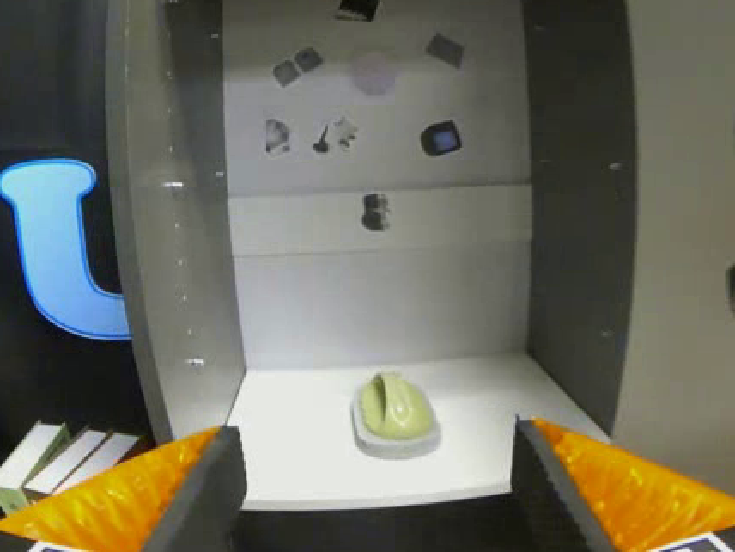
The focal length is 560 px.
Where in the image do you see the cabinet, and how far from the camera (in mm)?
(368, 447), 465 mm

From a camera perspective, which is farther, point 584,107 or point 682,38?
point 584,107

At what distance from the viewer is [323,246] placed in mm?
638

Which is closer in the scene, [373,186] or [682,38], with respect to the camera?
[682,38]

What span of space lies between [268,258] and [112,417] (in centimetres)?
42.5

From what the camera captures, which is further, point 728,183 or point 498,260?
point 498,260

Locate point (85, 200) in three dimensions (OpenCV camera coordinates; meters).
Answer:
(-0.408, -0.112, 0.733)

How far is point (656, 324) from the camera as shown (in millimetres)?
397

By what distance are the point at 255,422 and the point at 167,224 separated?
0.248 meters

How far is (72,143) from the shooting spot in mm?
719

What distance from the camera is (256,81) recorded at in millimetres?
591

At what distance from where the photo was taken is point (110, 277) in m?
0.757

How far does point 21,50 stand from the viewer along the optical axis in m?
0.673

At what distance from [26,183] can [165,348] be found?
540 millimetres

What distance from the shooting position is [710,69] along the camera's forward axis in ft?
0.958

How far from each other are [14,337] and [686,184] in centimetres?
87.5

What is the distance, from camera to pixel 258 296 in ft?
2.117

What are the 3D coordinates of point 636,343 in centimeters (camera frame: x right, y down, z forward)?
(22.1, 7.0, 42.9)
